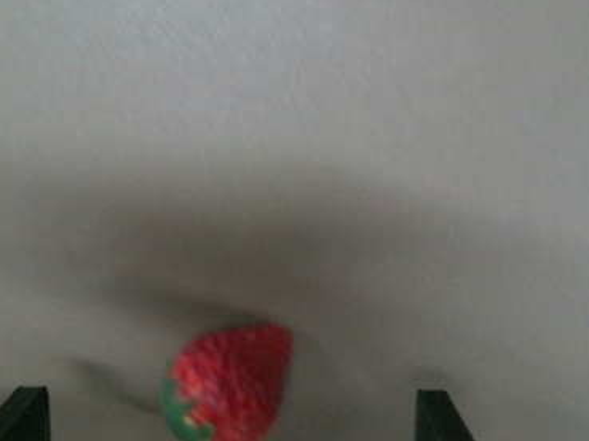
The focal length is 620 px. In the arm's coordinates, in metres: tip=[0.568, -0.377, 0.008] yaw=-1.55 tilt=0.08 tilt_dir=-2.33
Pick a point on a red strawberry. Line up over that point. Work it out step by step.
Red strawberry: pixel (224, 385)
Going straight down, the gripper lands at: (234, 402)
Error right in the image: about -0.003 m
Error up in the image: about 0.009 m
Image right, in the arm's axes = (cos(yaw), sin(yaw)) = (cos(-1.55), sin(-1.55)) = (0.021, -1.000)
Image up, in the arm's axes = (-sin(yaw), cos(yaw)) = (1.000, 0.021)
Move = error right * image right + error up * image up = -0.003 * (0.021, -1.000) + 0.009 * (1.000, 0.021) = (0.009, 0.003) m
Goal = tip + move = (0.568, -0.377) + (0.009, 0.003) = (0.577, -0.374) m
Length of the move = sqrt(0.009^2 + 0.003^2) = 0.009 m
Lined up already (within 0.02 m)? 0.009 < 0.02, so yes
